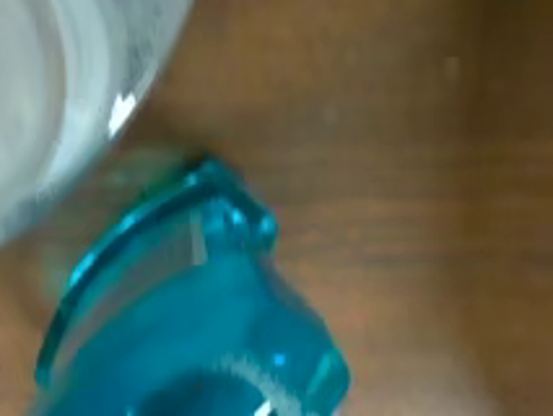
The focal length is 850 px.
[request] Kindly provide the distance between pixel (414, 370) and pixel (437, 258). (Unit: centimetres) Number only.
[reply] 3.6
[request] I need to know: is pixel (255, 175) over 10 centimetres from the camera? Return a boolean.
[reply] True
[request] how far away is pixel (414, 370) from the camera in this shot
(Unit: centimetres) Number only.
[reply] 26.6
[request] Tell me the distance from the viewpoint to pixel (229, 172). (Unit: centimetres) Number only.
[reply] 24.5
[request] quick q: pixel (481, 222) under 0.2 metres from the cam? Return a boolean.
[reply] False
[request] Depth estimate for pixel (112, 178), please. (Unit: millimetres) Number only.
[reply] 241
